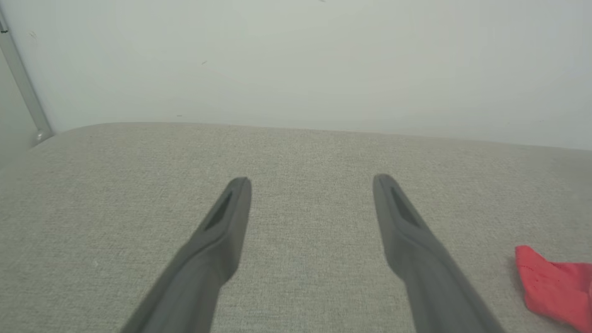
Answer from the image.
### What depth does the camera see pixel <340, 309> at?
21.3 cm

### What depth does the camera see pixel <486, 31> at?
50.6 cm

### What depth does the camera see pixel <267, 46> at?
55.3 cm

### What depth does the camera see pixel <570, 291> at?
19.5 cm

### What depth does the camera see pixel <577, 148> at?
61.3 cm

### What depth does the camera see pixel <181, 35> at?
55.4 cm

